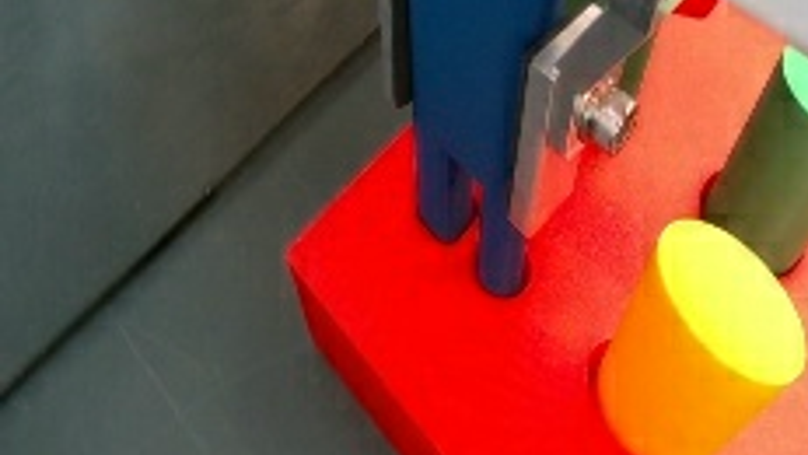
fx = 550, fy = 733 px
What is the length of the yellow cylinder at its widest or tallest, whichever is longer? No need to be exact. -> 5 centimeters
